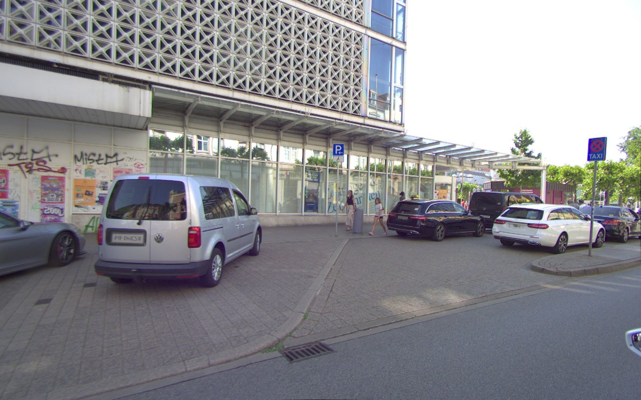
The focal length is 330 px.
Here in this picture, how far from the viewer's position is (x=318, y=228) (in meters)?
13.4

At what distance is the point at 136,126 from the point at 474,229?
44.6ft

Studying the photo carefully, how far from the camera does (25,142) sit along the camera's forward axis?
10072 millimetres

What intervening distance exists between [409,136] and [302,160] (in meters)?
5.69

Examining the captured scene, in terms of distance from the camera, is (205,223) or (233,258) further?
(233,258)

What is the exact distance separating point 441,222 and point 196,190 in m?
9.52

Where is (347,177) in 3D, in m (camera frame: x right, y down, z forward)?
(1.23, -1.21, 16.70)

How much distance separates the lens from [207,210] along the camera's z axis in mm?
4929

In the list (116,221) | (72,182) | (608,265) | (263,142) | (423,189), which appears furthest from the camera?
(423,189)

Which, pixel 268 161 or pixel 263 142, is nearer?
pixel 263 142

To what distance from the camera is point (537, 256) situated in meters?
8.73

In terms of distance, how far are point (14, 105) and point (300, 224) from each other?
1044cm

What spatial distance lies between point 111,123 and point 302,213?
318 inches

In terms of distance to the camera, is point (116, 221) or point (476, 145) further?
point (476, 145)

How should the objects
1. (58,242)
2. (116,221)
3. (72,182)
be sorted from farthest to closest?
(72,182) → (58,242) → (116,221)

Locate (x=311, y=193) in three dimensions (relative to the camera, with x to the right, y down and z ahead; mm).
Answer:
(-549, -430, 15878)

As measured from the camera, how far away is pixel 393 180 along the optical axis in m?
19.3

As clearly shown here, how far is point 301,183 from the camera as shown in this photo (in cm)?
1527

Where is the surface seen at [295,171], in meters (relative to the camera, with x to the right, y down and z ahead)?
(-1.37, -1.49, 16.54)

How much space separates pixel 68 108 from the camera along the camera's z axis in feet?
34.8

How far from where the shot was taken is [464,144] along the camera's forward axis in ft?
60.3

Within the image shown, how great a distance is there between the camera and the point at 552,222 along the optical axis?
1020cm

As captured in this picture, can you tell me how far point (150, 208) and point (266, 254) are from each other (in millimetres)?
3481
